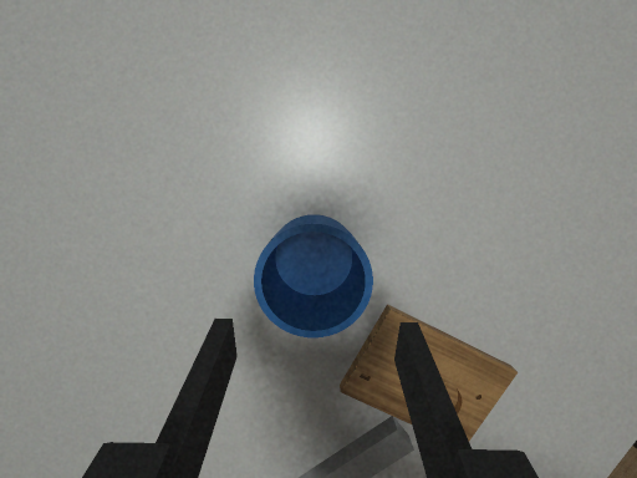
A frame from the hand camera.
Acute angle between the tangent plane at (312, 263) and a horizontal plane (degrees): 0°
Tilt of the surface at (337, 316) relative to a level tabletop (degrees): 89°
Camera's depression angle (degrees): 79°
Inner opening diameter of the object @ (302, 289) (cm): 6.2 centimetres
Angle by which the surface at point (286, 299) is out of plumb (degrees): 2°
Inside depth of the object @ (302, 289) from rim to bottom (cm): 5.6 centimetres
